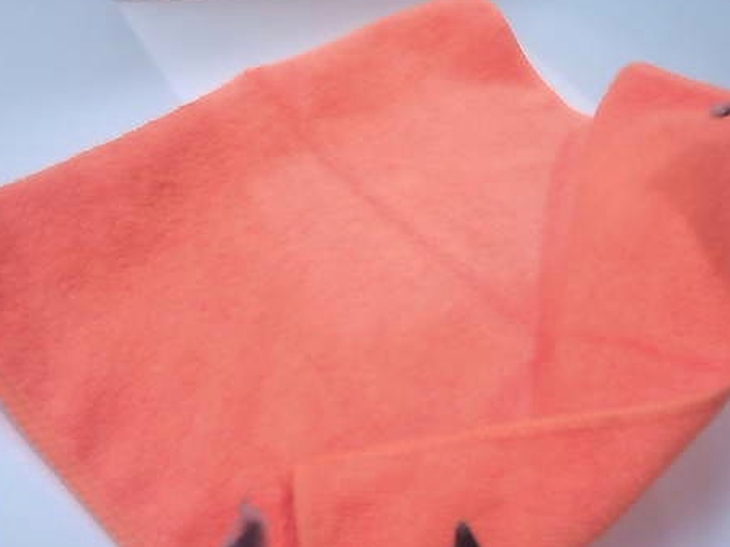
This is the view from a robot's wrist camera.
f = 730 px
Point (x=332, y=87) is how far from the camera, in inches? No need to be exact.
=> It's about 13 inches away.
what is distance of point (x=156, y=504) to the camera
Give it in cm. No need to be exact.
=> Roughly 21 centimeters from the viewpoint.
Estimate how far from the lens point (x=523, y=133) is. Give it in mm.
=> 362 millimeters, roughly.
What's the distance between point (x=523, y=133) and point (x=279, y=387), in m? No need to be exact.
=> My estimate is 0.19 meters.
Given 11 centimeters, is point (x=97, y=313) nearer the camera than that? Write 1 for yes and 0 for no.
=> 0
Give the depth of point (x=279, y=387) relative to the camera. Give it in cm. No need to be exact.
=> That's 25 centimeters.
